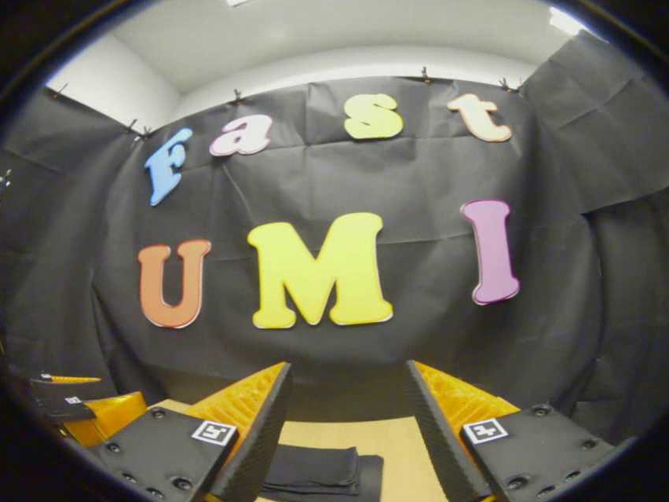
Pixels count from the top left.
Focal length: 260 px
Point (484,355) closer than point (166,142)?
yep

what depth is point (474,258) at
63.0 cm

Can you tell how far point (371,279) is from the camera?
64.3 cm

